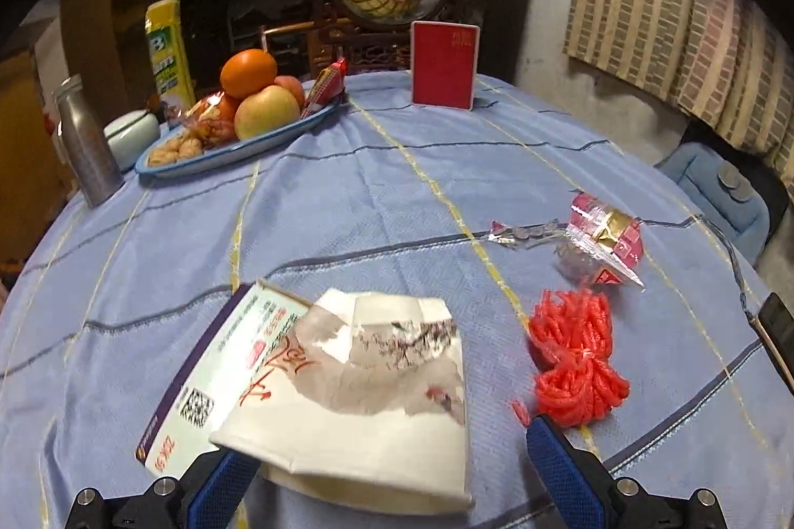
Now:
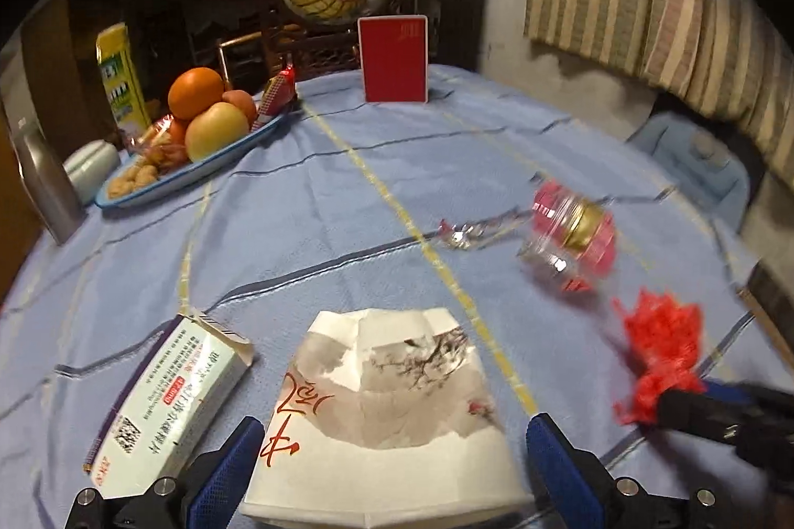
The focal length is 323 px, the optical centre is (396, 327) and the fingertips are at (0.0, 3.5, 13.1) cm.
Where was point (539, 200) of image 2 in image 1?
[575, 203]
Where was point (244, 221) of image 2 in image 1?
[297, 201]
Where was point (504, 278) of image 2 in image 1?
[546, 278]
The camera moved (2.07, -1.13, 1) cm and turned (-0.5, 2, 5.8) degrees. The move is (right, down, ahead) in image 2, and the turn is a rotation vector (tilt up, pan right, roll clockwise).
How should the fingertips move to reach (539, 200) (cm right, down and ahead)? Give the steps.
In image 1: (575, 203)
Lens distortion: too large to triangulate
Depth ≈ 15.2 cm
Right of the camera ≈ 7.7 cm
Down from the camera ≈ -6.9 cm
From the fingertips = (right, down, depth) - fingertips = (7.7, -6.9, 15.2) - (0.0, 3.5, 13.1) = (7.7, -10.4, 2.1) cm
Would closing now pinch that exact spot? no
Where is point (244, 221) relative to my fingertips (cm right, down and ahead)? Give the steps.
In image 1: (297, 201)
Lens distortion: too large to triangulate
Depth ≈ 21.6 cm
Right of the camera ≈ -11.5 cm
Down from the camera ≈ -8.0 cm
From the fingertips = (right, down, depth) - fingertips = (-11.5, -8.0, 21.6) - (0.0, 3.5, 13.1) = (-11.5, -11.5, 8.5) cm
Would closing now pinch that exact spot? no
